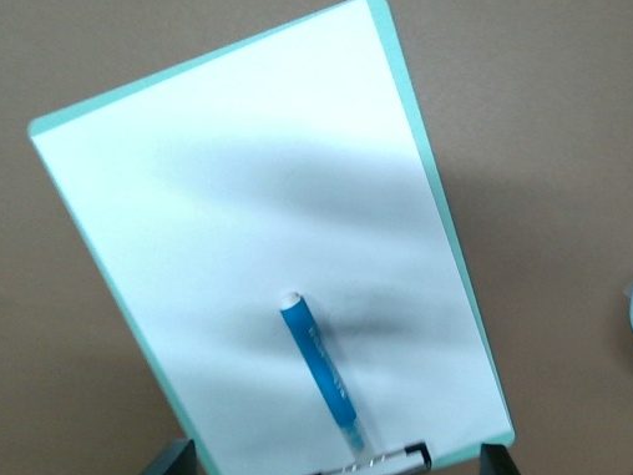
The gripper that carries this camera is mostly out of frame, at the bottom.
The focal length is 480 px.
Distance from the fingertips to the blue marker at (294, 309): 150 millimetres.
